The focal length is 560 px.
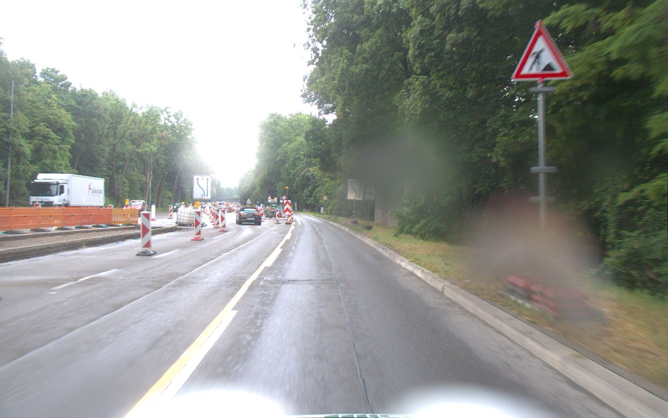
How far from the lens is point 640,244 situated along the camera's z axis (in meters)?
11.7

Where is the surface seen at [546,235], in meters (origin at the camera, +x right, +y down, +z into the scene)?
(6.68, 0.92, 18.08)

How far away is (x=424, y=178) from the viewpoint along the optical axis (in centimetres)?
1693

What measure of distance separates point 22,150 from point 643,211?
152 feet

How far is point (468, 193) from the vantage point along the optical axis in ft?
85.4

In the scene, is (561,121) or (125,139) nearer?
(561,121)

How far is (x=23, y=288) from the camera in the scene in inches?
395

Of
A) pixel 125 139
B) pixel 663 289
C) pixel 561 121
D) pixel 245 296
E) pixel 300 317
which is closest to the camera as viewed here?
pixel 300 317

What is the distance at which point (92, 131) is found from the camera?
6815 cm

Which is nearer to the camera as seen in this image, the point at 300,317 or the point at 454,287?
the point at 300,317

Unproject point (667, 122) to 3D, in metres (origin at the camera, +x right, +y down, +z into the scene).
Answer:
(3.90, -0.94, 6.69)

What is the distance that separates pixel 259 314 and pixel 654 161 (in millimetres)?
9906

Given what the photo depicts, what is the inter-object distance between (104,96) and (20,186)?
2579 cm

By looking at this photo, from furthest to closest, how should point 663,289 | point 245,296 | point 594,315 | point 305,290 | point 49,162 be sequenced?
point 49,162 > point 663,289 > point 305,290 > point 245,296 > point 594,315

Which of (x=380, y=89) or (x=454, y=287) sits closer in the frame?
(x=454, y=287)

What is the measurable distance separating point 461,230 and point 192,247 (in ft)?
44.2

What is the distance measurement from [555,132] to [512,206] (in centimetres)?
875

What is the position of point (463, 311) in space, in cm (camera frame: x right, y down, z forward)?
(187, 151, 841)

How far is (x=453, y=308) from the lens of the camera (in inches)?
340

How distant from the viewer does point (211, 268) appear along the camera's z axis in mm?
13494

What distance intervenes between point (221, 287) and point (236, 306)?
194 centimetres

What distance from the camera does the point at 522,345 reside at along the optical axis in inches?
249

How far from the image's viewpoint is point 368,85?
30289 millimetres
